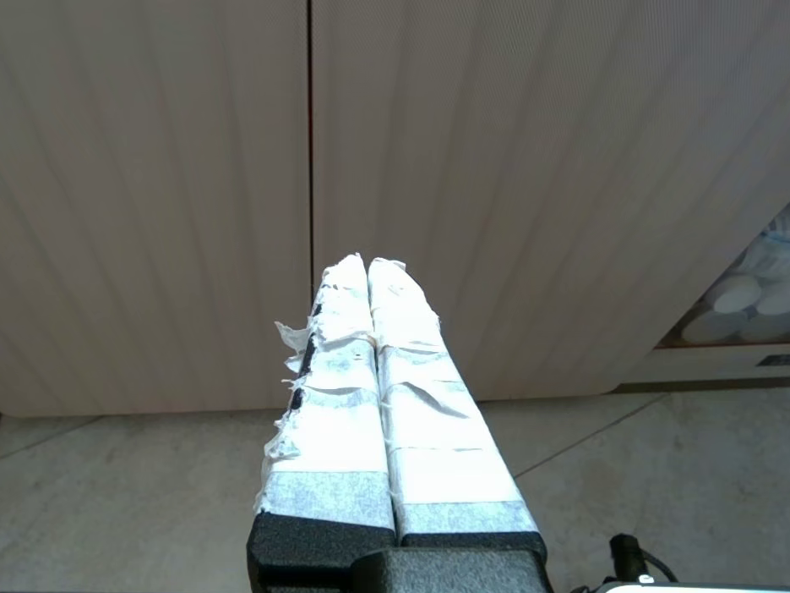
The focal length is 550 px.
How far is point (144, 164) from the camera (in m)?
0.406
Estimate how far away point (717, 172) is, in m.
0.447
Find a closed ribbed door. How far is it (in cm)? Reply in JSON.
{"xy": [454, 169], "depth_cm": 42.8}
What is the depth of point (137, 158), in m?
0.402
